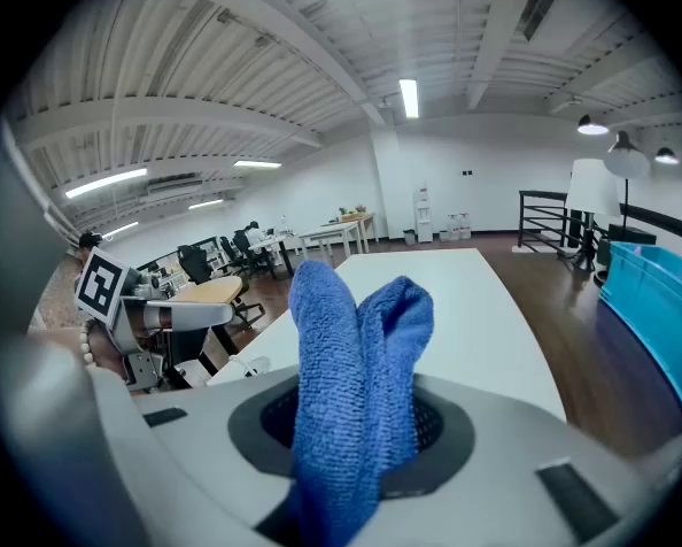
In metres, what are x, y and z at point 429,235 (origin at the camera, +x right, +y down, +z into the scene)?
(1.850, -0.814, 3.303)

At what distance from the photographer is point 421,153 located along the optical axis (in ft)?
9.540

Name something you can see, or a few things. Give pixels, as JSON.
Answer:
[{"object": "cloth", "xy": [356, 352]}]

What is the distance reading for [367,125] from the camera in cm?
319.6

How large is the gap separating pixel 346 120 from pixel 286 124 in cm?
134.9

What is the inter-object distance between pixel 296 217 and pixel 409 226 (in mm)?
3060

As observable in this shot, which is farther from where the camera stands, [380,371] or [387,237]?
[387,237]

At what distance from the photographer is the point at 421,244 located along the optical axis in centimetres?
329.8

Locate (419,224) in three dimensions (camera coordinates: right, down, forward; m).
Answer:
(1.625, -1.025, 3.317)

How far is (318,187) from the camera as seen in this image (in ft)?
13.812

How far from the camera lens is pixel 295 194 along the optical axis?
451.6cm

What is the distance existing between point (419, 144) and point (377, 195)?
1452mm

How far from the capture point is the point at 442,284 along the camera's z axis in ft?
1.453

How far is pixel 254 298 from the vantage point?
2.808 m

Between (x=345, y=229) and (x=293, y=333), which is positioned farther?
(x=345, y=229)

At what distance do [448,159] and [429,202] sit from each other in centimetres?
98.3

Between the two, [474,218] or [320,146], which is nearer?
[474,218]

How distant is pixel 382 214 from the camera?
3879 mm
